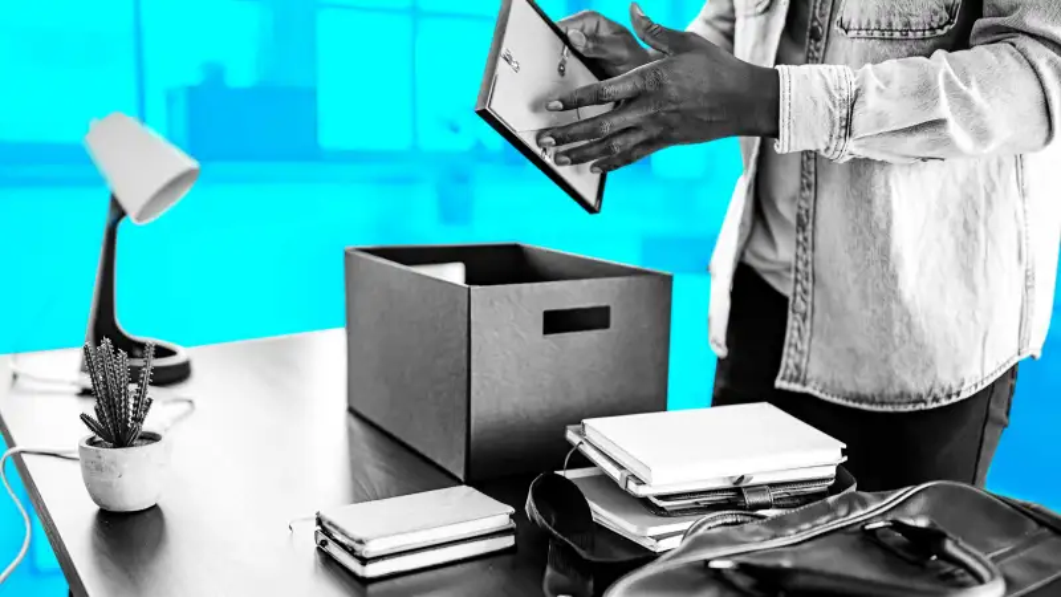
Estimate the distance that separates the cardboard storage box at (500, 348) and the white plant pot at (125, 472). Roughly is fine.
44 cm
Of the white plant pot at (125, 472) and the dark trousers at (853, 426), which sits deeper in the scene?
the dark trousers
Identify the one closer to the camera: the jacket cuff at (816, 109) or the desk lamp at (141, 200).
the jacket cuff
